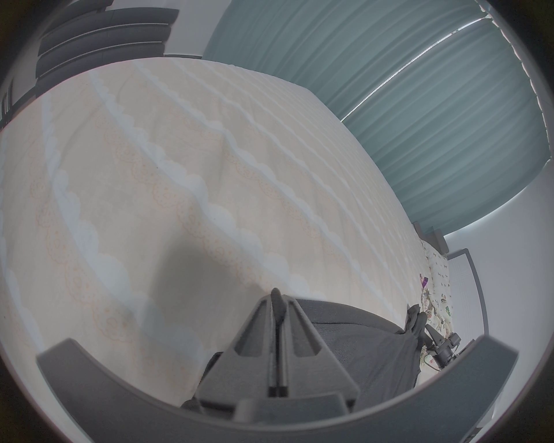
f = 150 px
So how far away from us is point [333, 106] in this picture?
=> Maybe 1037 millimeters.
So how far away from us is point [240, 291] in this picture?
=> Maybe 94 millimeters.
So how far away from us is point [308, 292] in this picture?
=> Maybe 125 millimeters.
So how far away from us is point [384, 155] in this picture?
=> Maybe 1100 millimeters.
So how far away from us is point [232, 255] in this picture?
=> Maybe 101 millimeters.
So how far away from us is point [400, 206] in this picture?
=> Maybe 897 millimeters.
